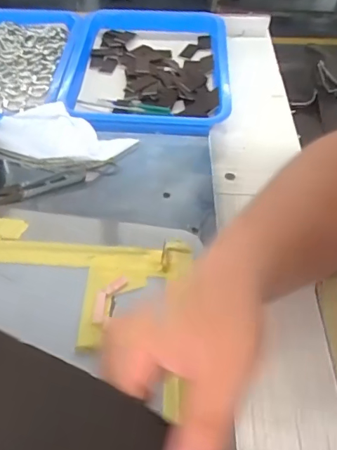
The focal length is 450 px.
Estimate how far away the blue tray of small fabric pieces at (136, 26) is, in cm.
65.8
